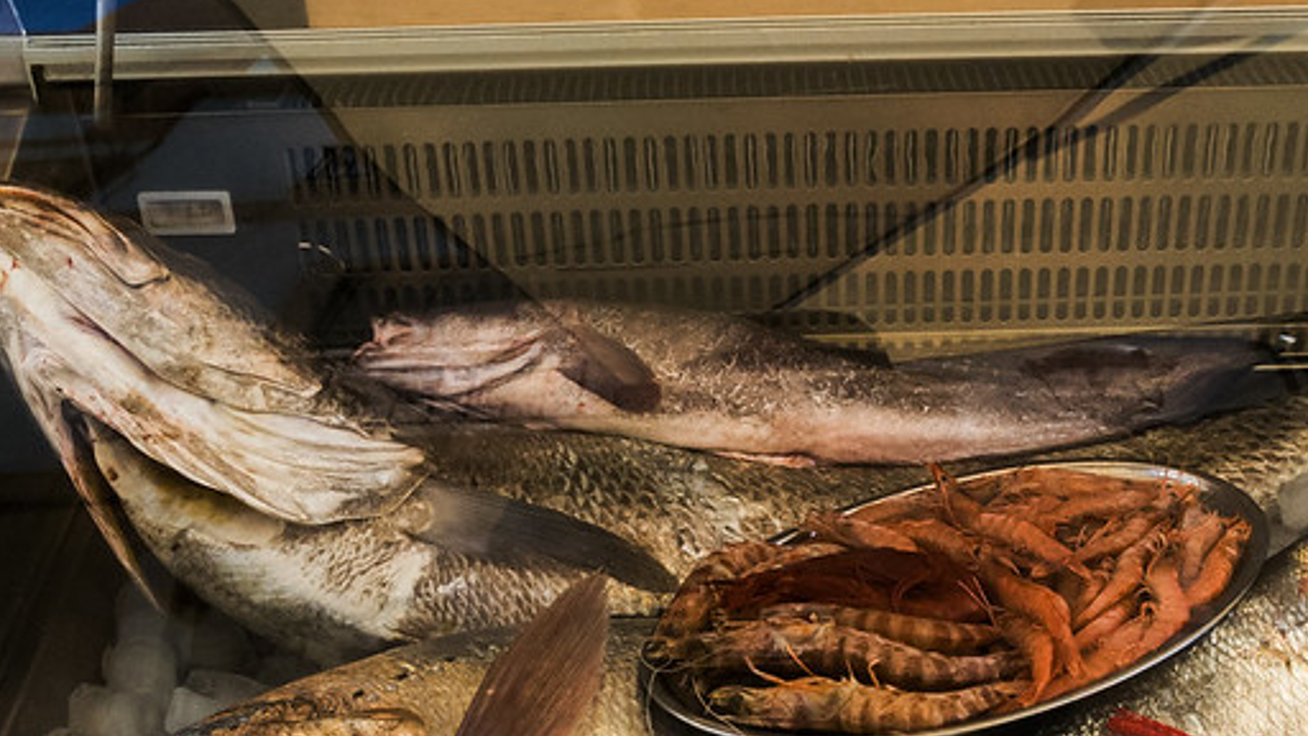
From where this photo was taken, how far away is the pile of prawns at (949, 604) in centimeters? Digits only.
108.8
From where this photo was taken, how far away is the perforated panel at (915, 205) in centimeters? Digits only.
121.3
From where this photo was taken, how far away is the oval metal platter at (992, 721) in centimeters? Digits only.
104.4
From where this photo was taken, how far away is the spot at (121, 443) in centimeters? Digits only.
113.8
From where this photo was taken, how far away is the spot at (1258, 364) in centimeters? Digits only.
124.0
From where this photo was taken, how far away is the spot at (1, 233) in centimeters? Digits only.
110.3
